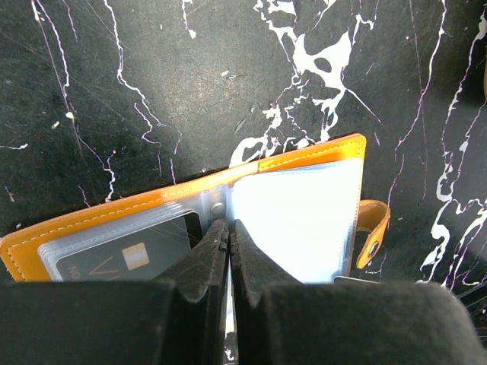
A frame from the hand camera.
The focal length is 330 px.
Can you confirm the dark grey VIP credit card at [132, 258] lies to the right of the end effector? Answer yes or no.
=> No.
